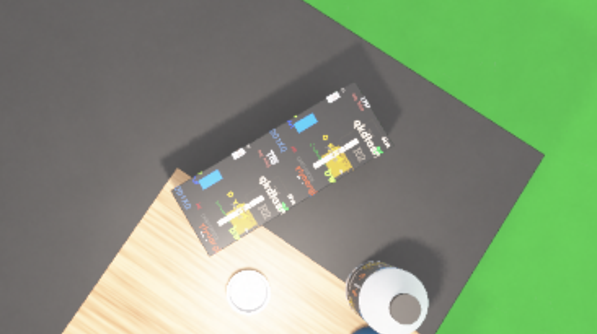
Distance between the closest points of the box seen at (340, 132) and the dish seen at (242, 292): 0.036 m
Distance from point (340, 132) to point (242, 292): 0.240 m
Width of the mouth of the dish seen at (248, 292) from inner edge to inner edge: 0.046 m
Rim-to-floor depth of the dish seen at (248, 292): 0.017 m
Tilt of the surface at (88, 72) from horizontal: 0°
